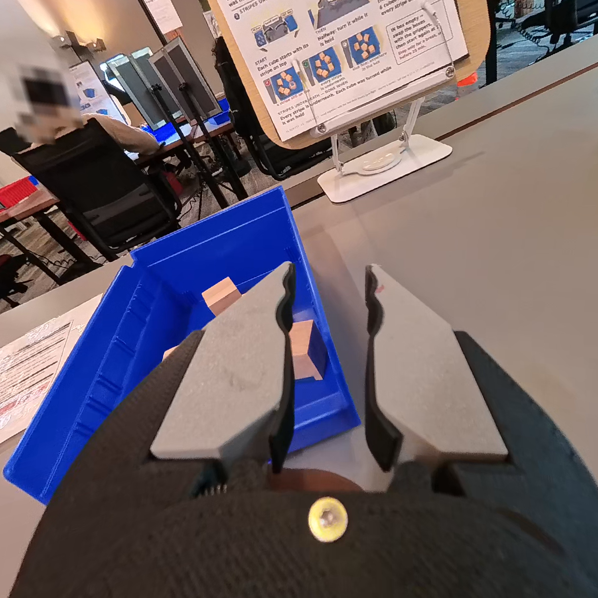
Does the blue bin at pixel (x=85, y=381) lie beyond 52cm of the camera? Answer yes or no. no
If you measured from the camera, would the point at (x=392, y=119) or the white stand at pixel (x=384, y=169) be closer? the white stand at pixel (x=384, y=169)
Verify: the point at (x=1, y=378) has smaller depth from the camera than the point at (x=500, y=312). Answer yes or no. no
how far is the point at (x=392, y=119) from the blue bin at pixel (x=85, y=381) in real life 253.3cm
